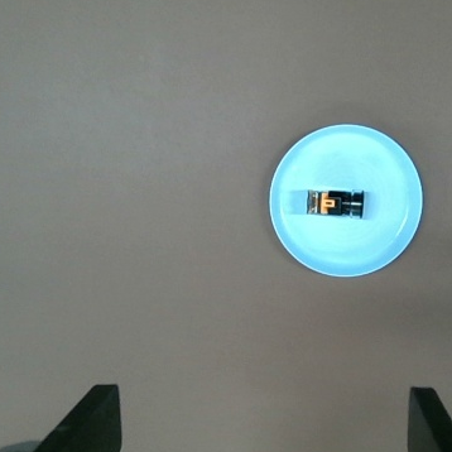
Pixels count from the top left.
Question: Would a 400mm slot accommodate the blue plate widthwise? (yes/no)
Answer: yes

Question: Quick one: depth of the blue plate?
Answer: approximately 602mm

